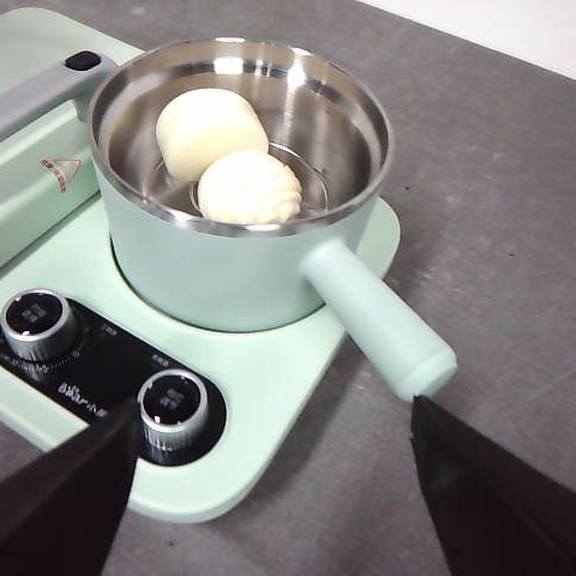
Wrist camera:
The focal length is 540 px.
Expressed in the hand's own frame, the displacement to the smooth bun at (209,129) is 38 mm left, 45 mm up and 210 mm forward.
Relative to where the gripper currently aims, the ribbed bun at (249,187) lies 15 mm left and 18 mm up.
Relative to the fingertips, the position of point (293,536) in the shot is lower.
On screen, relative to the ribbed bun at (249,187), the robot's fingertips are lower.
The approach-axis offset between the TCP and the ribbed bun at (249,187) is 177 mm.
